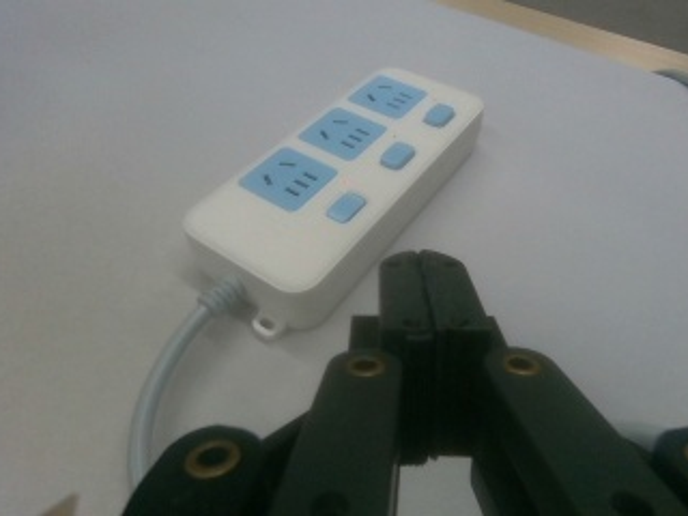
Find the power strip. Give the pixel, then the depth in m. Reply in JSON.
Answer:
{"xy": [340, 198], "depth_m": 0.208}

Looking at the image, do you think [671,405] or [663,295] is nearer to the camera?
[671,405]

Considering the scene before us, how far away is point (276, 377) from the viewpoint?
187mm

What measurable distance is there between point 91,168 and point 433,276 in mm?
236

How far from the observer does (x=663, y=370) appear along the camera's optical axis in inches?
7.23

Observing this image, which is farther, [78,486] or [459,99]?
[459,99]

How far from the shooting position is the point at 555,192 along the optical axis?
25.2 centimetres

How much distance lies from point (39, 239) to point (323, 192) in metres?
0.14

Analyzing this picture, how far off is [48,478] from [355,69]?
29.2 centimetres

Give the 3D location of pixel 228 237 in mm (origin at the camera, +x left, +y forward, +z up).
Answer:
(47, 195, 8)

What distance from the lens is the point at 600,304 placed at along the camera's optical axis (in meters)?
0.20

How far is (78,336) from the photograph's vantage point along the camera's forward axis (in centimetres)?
20.2

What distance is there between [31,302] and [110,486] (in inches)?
3.78

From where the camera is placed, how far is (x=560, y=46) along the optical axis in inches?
14.03

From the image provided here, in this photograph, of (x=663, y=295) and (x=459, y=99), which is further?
(x=459, y=99)

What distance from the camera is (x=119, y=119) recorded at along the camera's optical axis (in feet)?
0.98

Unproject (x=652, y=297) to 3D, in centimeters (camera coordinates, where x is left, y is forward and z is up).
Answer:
(-14.3, 20.6, -1.8)

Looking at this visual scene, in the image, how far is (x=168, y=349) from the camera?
177mm
